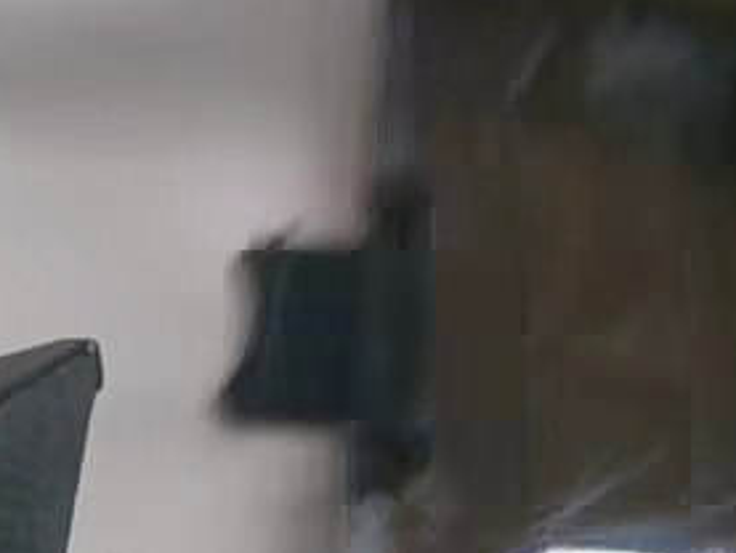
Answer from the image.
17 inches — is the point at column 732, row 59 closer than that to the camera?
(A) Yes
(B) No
A
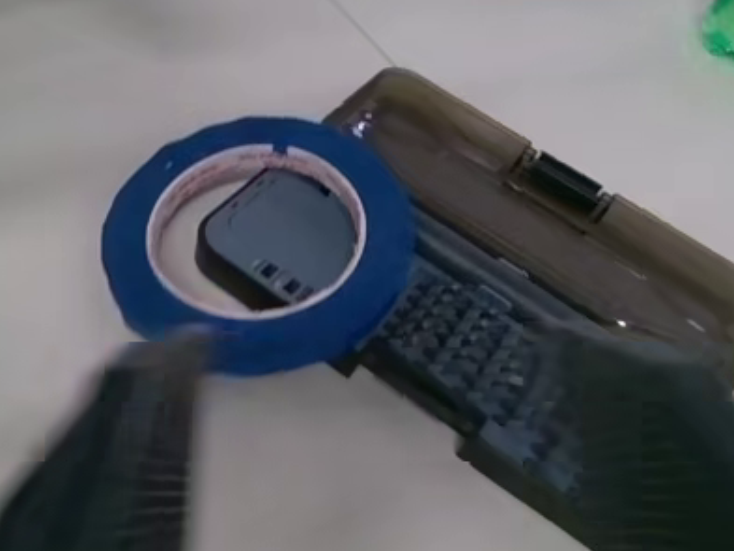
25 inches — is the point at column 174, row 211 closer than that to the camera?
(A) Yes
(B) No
A
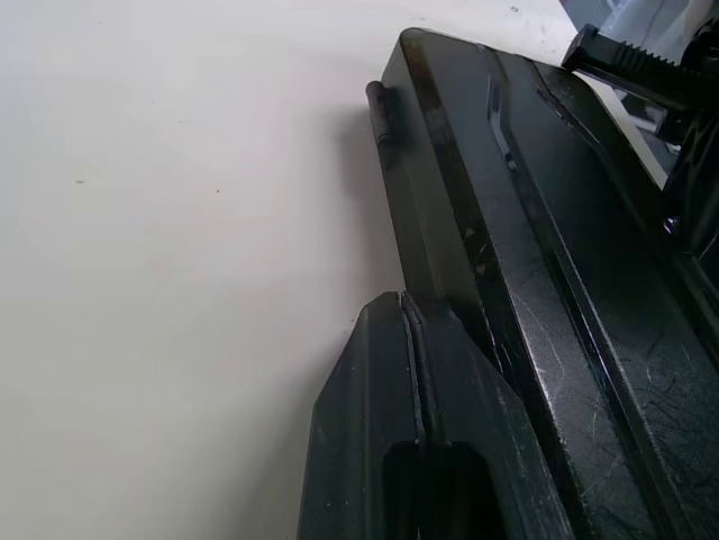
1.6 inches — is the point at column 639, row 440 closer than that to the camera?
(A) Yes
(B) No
B
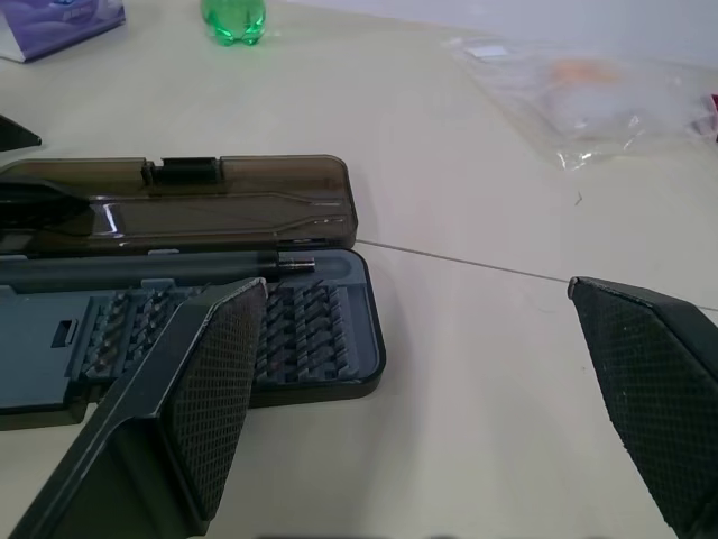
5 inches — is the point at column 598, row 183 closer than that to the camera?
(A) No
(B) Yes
A
